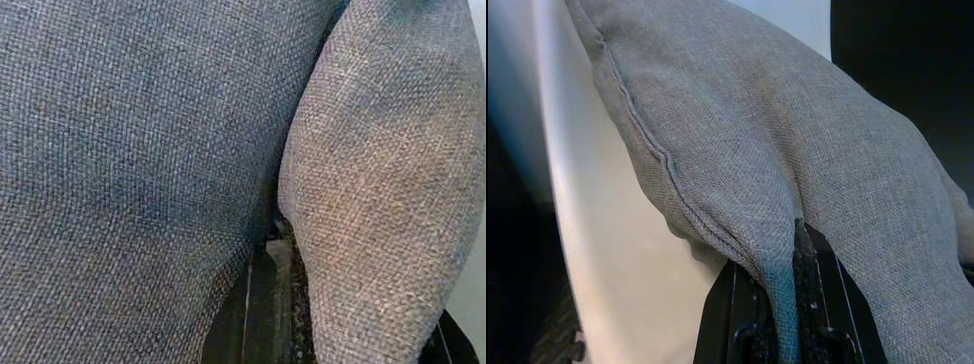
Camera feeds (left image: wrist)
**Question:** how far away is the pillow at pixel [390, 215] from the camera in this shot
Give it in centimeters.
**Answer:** 7.0

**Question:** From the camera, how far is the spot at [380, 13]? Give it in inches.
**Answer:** 3.7

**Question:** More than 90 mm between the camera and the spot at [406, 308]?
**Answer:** no

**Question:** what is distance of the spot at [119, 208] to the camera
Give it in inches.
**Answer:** 3.2

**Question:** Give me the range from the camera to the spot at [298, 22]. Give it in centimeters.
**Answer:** 9.4

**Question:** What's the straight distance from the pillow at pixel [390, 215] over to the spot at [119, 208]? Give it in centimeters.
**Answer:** 4.6

